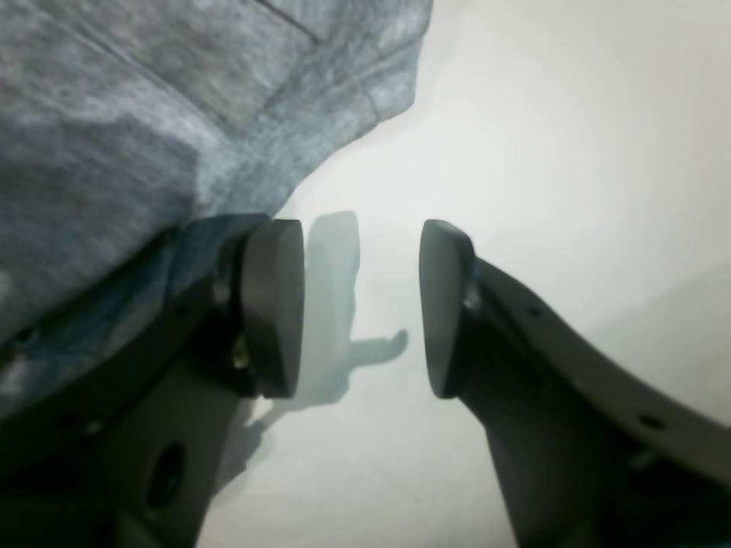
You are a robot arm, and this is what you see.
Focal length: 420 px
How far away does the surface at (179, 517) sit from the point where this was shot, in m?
0.073 m.

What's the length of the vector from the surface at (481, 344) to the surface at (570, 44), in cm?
13.1 cm.

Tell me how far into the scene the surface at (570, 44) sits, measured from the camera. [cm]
15.0 cm.

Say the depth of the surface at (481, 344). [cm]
8.1 cm.

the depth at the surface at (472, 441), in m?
0.222 m.

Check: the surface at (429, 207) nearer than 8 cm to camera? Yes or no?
No.

